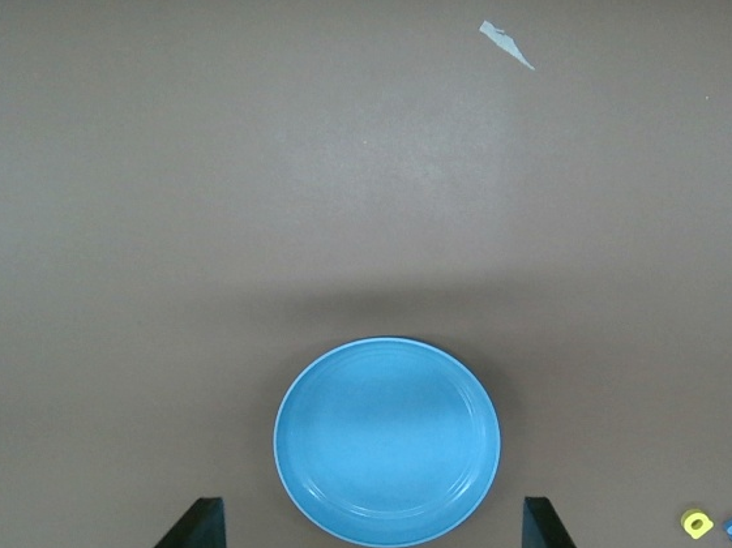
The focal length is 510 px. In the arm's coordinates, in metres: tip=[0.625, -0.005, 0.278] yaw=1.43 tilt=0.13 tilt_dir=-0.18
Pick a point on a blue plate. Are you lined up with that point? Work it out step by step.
Blue plate: at (386, 435)
Spot straight below the gripper: (397, 316)
Error right in the picture: about -0.012 m
Error up in the picture: about -0.108 m
Picture right, in the arm's axes = (cos(yaw), sin(yaw)) = (cos(1.43), sin(1.43)) = (0.140, 0.990)
Picture up, in the arm's axes = (-sin(yaw), cos(yaw)) = (-0.990, 0.140)
Move = error right * picture right + error up * picture up = -0.012 * (0.140, 0.990) + (-0.108) * (-0.990, 0.140) = (0.105, -0.027) m
New position = tip + move = (0.625, -0.005) + (0.105, -0.027) = (0.730, -0.032) m
Distance to move = sqrt(0.105^2 + (-0.027)^2) = 0.108 m
Lined up (within 0.02 m)? 0.108 >= 0.02, so no
